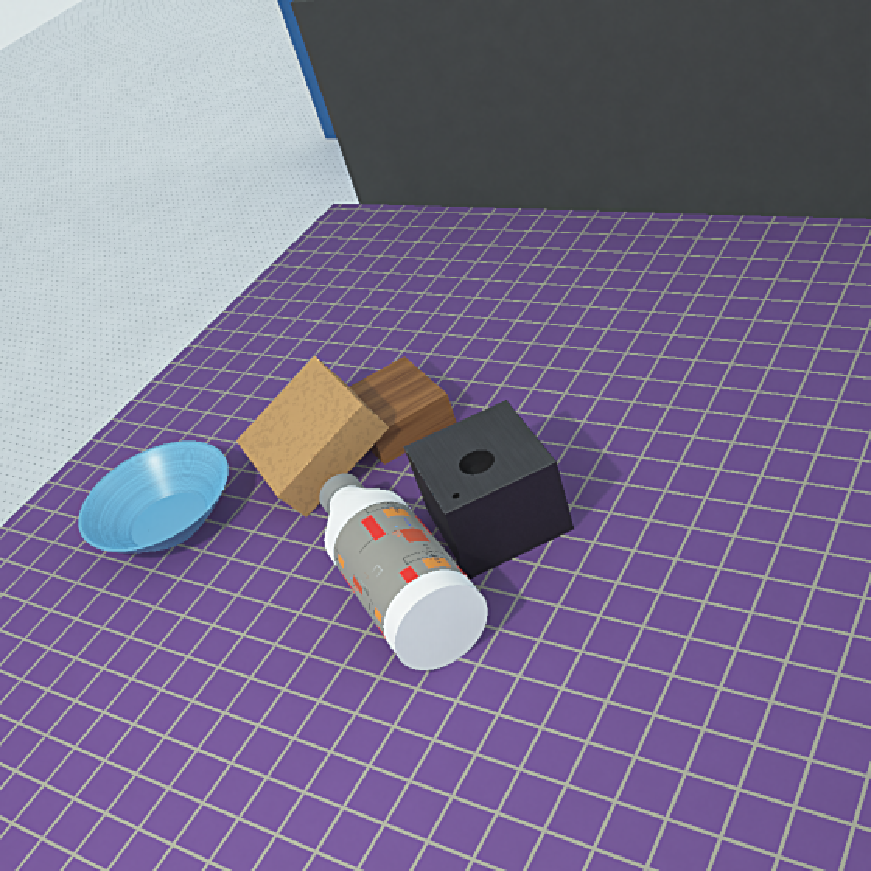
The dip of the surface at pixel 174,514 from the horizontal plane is 0°.
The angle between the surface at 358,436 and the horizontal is 90°.
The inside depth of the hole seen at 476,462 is 1.1 centimeters.
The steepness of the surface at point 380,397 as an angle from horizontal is 0°.
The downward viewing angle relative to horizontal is 37°.
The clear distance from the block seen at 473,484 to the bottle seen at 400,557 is 0.8 centimeters.
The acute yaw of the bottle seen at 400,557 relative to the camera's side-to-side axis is 62°.
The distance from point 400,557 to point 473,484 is 6.8 centimeters.
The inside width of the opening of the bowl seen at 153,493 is 11.0 centimeters.
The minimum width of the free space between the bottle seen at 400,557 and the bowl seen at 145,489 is 8.1 centimeters.
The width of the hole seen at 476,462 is 2.3 centimeters.
